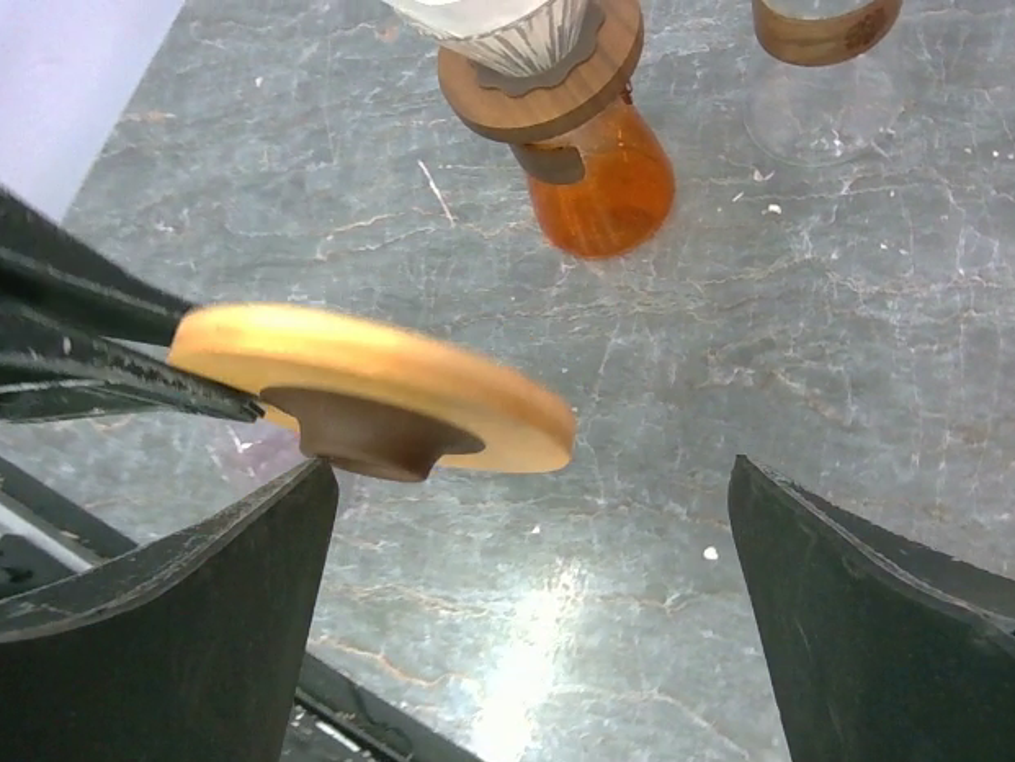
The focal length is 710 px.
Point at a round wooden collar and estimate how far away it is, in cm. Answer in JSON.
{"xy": [396, 401], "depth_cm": 17.6}
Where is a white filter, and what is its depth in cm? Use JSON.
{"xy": [515, 33], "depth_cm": 27.5}
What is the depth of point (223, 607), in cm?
9.6
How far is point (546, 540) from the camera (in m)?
0.402
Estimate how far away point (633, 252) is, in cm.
43.6
